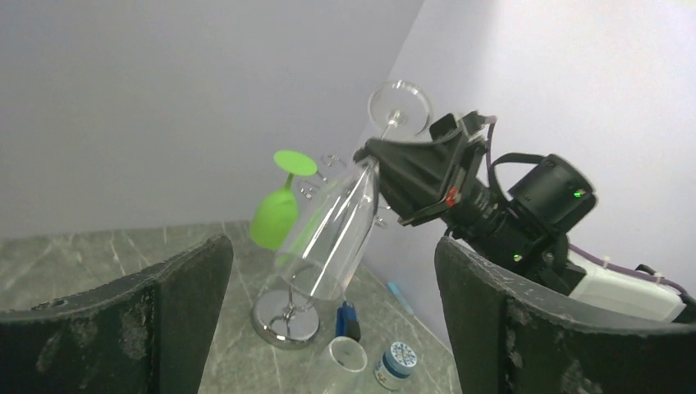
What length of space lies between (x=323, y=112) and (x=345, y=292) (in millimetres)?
486

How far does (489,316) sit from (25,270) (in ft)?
2.519

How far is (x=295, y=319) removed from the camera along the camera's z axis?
0.728 metres

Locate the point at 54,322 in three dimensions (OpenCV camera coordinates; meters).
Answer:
(-0.049, 0.021, 0.059)

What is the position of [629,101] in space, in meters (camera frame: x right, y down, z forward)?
(0.576, -0.200, 0.715)

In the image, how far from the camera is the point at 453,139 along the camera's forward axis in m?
0.347

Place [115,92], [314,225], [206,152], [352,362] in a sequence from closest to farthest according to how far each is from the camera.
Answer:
[314,225], [352,362], [115,92], [206,152]

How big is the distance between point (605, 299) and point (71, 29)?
2.704 feet

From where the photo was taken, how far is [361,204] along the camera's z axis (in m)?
0.279

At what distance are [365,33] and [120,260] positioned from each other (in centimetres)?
77.1

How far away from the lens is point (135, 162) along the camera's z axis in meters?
0.712

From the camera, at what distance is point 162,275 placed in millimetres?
96

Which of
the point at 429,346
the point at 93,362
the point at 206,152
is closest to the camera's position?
the point at 93,362

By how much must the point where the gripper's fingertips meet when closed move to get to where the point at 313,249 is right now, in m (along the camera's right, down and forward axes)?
(-0.018, 0.019, 0.105)

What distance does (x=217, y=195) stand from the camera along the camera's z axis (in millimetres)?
896

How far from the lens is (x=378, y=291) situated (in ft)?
3.211

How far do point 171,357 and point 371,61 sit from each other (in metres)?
0.988

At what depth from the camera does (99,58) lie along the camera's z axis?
58.0 cm

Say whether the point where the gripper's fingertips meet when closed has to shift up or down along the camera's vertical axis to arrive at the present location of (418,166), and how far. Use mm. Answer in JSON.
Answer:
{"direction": "up", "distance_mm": 47}

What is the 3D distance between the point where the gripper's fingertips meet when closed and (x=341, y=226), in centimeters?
11.4

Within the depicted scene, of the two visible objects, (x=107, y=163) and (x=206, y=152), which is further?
(x=206, y=152)

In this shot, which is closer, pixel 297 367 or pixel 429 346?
pixel 297 367

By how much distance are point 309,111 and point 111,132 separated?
1.499 ft

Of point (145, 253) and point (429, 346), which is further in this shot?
point (429, 346)

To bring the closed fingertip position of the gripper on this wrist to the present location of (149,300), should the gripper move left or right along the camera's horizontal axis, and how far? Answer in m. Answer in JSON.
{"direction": "left", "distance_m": 0.043}

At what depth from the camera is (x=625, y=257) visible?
2.330ft

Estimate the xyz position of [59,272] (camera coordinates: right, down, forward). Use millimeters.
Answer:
(-504, 128, 614)
